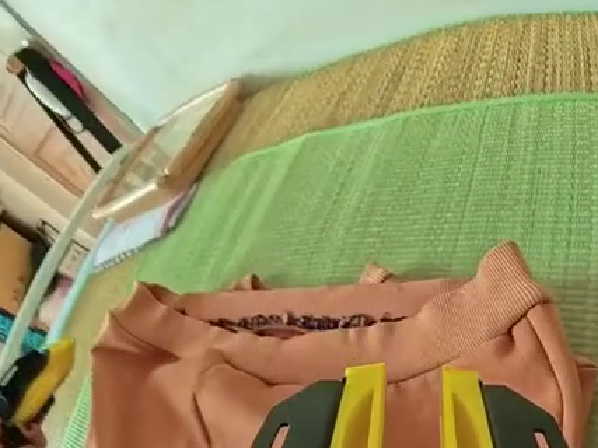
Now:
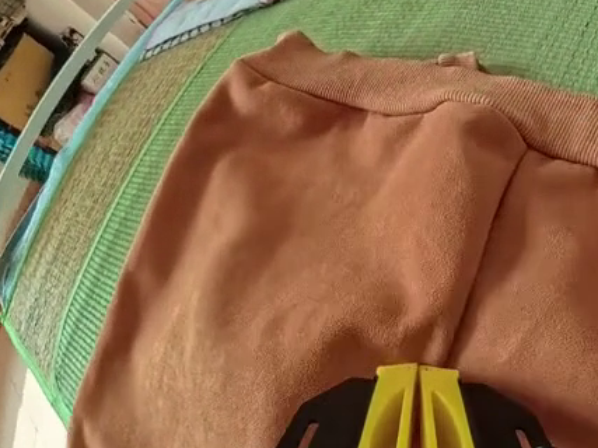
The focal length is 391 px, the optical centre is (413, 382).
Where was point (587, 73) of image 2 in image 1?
[318, 262]
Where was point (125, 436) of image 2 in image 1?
out of view
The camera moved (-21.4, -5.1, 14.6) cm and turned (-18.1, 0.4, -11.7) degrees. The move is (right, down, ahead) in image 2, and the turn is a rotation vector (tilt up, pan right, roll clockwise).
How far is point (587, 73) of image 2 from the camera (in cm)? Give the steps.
Match in image 1: (318, 262)
Lens distortion: too large to triangulate
Estimated depth ≈ 24.0 cm
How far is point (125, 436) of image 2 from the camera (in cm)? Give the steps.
Match in image 1: out of view, so can't triangulate
Estimated depth ≈ 26.4 cm
